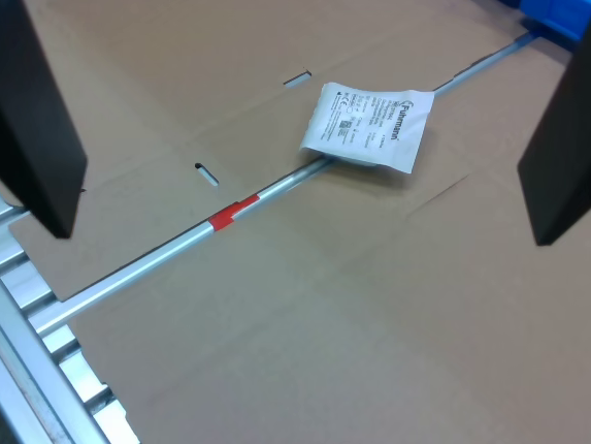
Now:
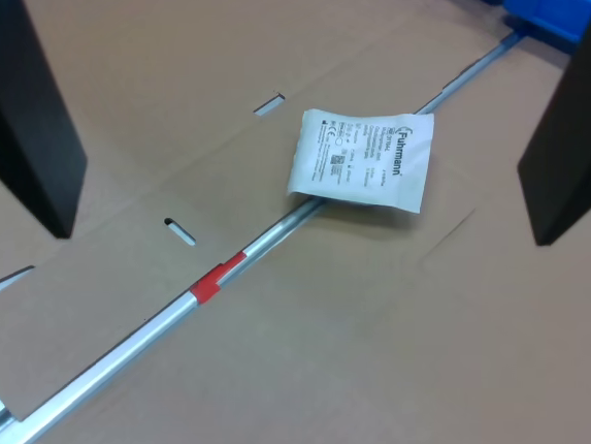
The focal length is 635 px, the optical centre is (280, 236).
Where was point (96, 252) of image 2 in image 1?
[136, 184]
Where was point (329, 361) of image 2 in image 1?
[316, 285]
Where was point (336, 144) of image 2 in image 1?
[347, 111]
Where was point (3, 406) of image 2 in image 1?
[50, 290]
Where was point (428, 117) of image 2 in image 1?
[429, 94]
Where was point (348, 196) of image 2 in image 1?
[350, 154]
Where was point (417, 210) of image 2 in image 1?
[409, 171]
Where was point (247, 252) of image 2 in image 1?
[260, 195]
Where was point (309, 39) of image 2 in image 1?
[341, 27]
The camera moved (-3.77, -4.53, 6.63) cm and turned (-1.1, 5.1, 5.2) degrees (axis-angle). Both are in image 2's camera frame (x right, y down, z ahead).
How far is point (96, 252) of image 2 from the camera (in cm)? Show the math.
In image 1: (136, 184)
Lens distortion: small
Corrected for the turn = (136, 184) rotated by (1.1, -5.1, -5.2) degrees = (70, 186)
Shift in y = 186 - 252 = -66 px
Pixels from centre = 186 - 236 = -50 px
Depth = (focal length · move down - pixels from centre · move ahead) / shift = (635 · (-4.53) - (-50) · 6.63) / (-66) = (-2876.55 - (-331.5)) / (-66) = -2545.05 / (-66) = 38.6 cm
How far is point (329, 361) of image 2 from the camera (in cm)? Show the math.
In image 1: (316, 285)
Lens distortion: small
Corrected for the turn = (316, 285) rotated by (1.1, -5.1, -5.2) degrees = (263, 272)
Shift in y = 272 - 361 = -89 px
Pixels from centre = 272 - 236 = 36 px
Depth = (focal length · move down - pixels from centre · move ahead) / shift = (635 · (-4.53) - 36 · 6.63) / (-89) = (-2876.55 - 238.68) / (-89) = -3115.23 / (-89) = 35.0 cm
